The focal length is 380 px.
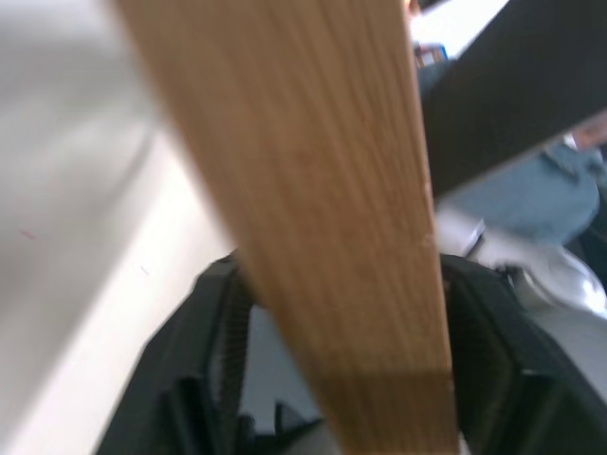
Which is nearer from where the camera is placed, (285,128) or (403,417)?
(285,128)

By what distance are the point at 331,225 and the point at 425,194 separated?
0.016 metres

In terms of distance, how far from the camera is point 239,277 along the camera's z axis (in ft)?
0.267

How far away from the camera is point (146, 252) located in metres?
0.255

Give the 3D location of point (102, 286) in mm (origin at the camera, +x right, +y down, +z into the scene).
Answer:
(-115, 33, 212)

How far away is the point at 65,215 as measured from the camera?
8.01 inches

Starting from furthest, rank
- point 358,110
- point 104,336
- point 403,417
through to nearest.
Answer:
point 104,336, point 403,417, point 358,110

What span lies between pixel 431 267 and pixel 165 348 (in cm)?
4.9

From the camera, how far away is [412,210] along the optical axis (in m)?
0.063

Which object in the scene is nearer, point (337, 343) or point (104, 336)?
point (337, 343)

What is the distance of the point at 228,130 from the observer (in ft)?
0.192

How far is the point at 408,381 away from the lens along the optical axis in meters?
0.074

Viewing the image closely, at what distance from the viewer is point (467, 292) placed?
0.074 meters

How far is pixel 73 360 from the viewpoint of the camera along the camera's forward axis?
18.2 cm

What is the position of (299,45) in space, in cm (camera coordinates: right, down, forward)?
(-0.1, -2.7, 5.4)

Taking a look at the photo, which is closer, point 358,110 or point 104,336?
point 358,110

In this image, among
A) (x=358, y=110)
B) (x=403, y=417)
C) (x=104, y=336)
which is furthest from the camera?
(x=104, y=336)

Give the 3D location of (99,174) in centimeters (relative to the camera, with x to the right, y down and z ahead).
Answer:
(-13.0, -3.4, 23.6)

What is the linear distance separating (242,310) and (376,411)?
3.6 centimetres

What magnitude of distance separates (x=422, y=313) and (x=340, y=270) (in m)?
0.017

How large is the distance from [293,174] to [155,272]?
224 mm

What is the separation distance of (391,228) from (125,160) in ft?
0.819

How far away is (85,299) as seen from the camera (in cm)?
19.9
